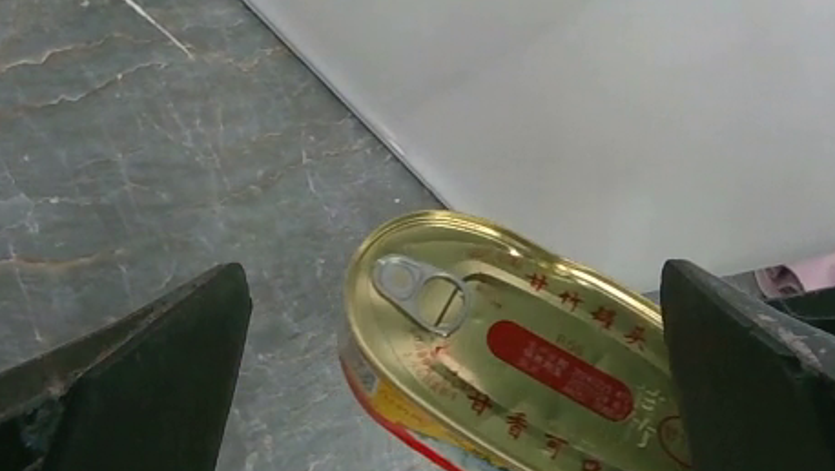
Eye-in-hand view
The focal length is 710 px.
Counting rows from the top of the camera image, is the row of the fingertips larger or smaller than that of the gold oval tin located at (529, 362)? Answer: smaller
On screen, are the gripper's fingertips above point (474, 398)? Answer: yes
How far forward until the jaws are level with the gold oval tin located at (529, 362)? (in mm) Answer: approx. 16 mm
